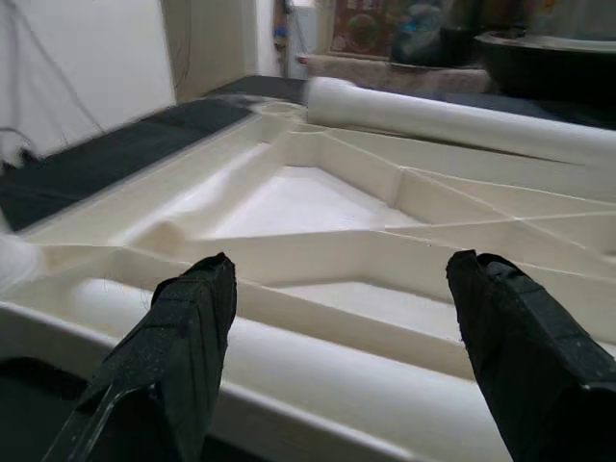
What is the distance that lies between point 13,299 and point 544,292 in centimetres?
16.8

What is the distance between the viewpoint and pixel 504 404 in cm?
7.1

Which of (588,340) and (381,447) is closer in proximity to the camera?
(588,340)

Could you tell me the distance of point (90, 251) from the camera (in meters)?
0.168

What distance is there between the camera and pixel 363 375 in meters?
0.119

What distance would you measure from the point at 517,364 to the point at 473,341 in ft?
0.054

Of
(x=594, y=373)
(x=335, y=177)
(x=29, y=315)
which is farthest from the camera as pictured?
(x=335, y=177)

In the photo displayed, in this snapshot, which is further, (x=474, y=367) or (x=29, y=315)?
(x=29, y=315)

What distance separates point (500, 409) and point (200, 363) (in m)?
0.058

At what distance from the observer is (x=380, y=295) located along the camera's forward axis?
180 mm

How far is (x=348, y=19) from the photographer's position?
0.945 m

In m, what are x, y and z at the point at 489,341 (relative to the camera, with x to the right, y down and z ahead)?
(0.036, 0.023, 0.077)

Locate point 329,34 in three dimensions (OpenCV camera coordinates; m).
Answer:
(0.052, -0.483, 0.964)

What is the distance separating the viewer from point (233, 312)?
0.104 meters

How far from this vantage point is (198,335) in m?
0.073

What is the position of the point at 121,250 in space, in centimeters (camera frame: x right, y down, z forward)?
(-8.3, 1.1, 16.9)

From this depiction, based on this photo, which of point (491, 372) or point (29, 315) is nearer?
point (491, 372)

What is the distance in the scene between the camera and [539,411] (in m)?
0.063

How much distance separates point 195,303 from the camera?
0.075 m

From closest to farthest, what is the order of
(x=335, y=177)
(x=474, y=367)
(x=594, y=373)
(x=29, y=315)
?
(x=594, y=373) → (x=474, y=367) → (x=29, y=315) → (x=335, y=177)
